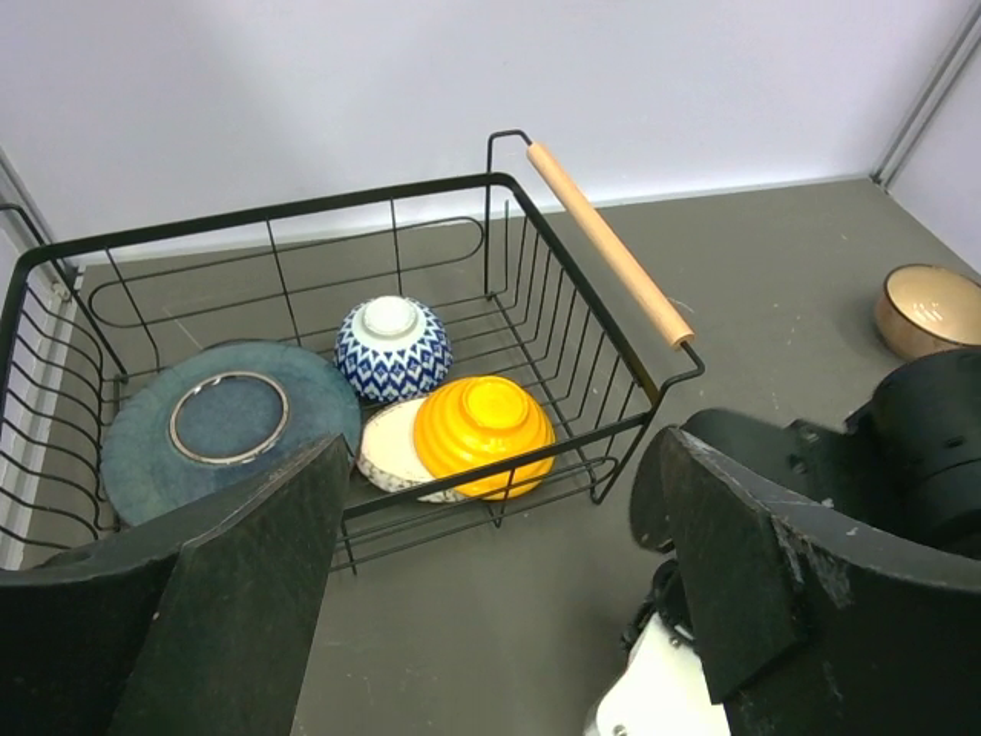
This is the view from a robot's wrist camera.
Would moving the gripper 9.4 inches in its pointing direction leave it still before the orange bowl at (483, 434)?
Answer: No
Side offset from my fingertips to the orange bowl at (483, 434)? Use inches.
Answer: 0.6 inches to the left
